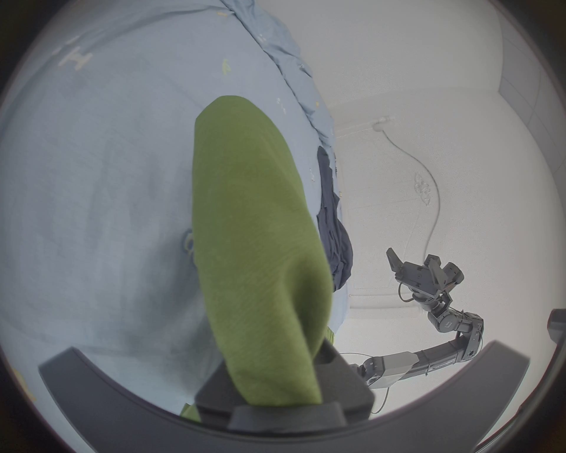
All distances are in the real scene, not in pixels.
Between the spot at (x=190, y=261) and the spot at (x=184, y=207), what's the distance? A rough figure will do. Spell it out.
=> five centimetres
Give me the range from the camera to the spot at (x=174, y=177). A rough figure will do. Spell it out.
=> eleven centimetres
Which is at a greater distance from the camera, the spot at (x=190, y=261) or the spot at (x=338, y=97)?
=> the spot at (x=338, y=97)
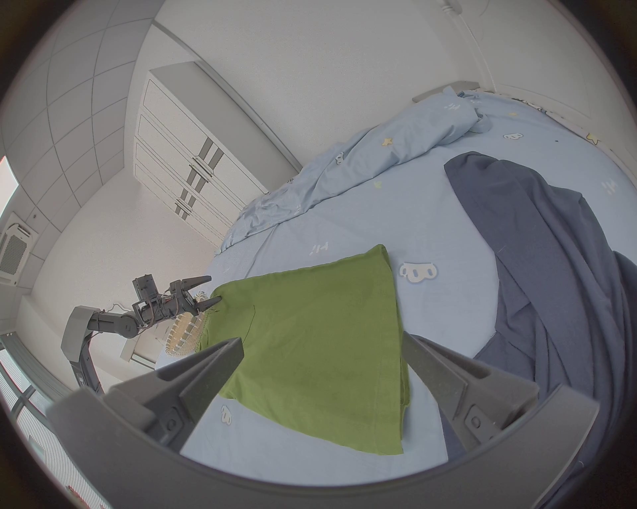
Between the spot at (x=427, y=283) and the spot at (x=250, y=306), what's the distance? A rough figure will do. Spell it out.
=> thirty-six centimetres
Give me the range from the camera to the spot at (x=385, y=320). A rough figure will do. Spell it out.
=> nineteen centimetres
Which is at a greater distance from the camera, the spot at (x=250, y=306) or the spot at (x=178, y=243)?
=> the spot at (x=178, y=243)
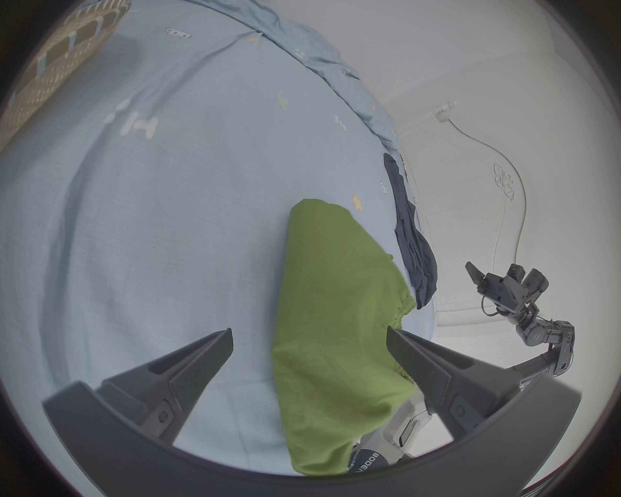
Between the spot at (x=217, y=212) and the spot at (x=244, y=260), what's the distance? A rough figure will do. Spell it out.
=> five centimetres
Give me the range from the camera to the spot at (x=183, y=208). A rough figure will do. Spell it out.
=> eleven centimetres
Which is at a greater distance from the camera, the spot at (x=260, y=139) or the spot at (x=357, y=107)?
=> the spot at (x=357, y=107)
